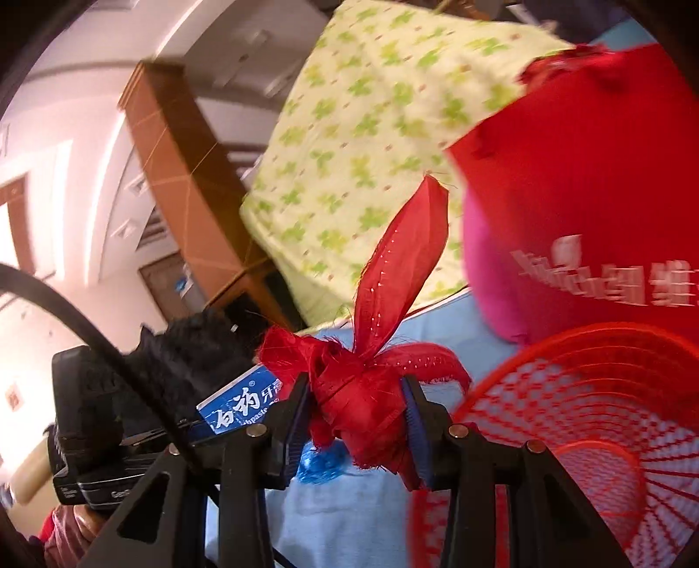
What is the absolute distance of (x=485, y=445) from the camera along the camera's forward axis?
0.066 meters

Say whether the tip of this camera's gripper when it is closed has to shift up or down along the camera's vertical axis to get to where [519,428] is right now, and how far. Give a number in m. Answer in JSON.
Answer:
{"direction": "down", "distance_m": 0.071}

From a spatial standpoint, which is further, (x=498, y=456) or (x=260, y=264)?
(x=260, y=264)

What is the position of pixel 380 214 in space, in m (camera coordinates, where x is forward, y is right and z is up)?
(1.005, 0.102, 0.365)

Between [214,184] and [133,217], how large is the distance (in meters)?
2.701

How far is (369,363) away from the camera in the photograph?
0.122 m

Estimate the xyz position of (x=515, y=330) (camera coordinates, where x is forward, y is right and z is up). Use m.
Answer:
(0.384, 0.266, -0.037)

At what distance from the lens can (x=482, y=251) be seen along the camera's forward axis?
408 mm

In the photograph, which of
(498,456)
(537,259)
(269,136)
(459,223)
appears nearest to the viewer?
(498,456)

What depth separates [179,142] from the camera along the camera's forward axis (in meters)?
0.999

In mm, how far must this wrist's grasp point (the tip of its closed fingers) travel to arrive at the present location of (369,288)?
47

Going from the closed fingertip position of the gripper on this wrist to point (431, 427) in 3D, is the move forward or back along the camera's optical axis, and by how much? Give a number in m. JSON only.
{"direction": "back", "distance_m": 0.050}

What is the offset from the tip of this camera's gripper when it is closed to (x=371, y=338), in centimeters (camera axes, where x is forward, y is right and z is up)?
(-0.8, 0.7, 2.3)

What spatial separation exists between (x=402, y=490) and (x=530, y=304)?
11.29 inches

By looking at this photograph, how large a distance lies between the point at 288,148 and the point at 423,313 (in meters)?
0.948

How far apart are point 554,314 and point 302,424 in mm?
288

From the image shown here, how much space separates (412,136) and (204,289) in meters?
1.259

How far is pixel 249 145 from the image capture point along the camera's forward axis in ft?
10.558

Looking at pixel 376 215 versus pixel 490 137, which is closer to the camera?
pixel 490 137

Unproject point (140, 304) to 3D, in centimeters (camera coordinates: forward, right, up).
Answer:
(346.7, -361.1, 6.3)

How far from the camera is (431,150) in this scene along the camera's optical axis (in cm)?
69.2

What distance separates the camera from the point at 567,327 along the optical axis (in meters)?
0.223

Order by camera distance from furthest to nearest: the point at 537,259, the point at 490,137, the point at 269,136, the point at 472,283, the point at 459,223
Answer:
1. the point at 269,136
2. the point at 459,223
3. the point at 472,283
4. the point at 537,259
5. the point at 490,137

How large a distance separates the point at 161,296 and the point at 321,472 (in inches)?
191.58

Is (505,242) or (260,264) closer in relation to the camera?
(505,242)

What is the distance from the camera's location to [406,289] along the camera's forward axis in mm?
117

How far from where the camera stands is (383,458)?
0.100m
